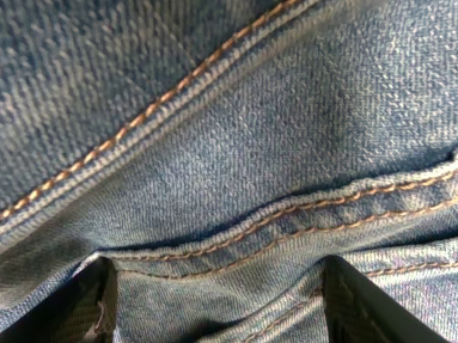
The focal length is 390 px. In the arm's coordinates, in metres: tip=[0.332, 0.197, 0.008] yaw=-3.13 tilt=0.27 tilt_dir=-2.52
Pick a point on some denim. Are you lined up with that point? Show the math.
Denim: pixel (378, 136)
Spot straight below the gripper: (219, 275)
Offset right in the picture ≈ 0.031 m
Offset up in the picture ≈ 0.038 m
Picture right, in the arm's axes = (cos(yaw), sin(yaw)) = (cos(-3.13), sin(-3.13)) = (-1.000, -0.012)
Picture up, in the arm's axes = (-sin(yaw), cos(yaw)) = (0.012, -1.000)
Move = offset right × picture right + offset up × picture up = 0.031 × (-1.000, -0.012) + 0.038 × (0.012, -1.000) = (-0.031, -0.038) m
Goal = tip + move = (0.332, 0.197) + (-0.031, -0.038) = (0.301, 0.159) m
Distance to move = √((-0.031)² + (-0.038)²) = 0.049 m
Lined up (within 0.02 m)? 0.049 ≥ 0.02, so no
